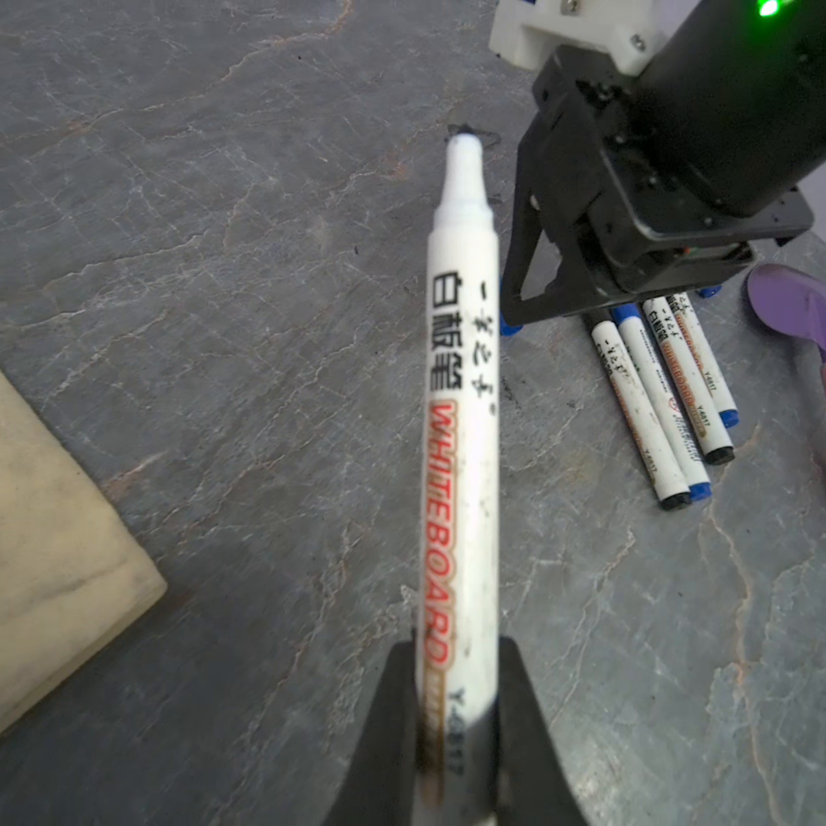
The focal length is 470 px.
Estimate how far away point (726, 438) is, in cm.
24.5
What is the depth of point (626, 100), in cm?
14.5
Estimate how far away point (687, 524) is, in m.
0.232
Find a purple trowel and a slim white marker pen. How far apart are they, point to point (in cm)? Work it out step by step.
Purple trowel: pixel (799, 305), depth ≈ 30.6 cm
Slim white marker pen: pixel (464, 798), depth ≈ 6.4 cm
Offset across the image ≈ 25.8 cm
Depth offset = 30.6 - 6.4 = 24.2 cm
Straight-line distance = √(offset across the image² + depth offset²) = √(25.8² + 24.2²) = 35.4 cm
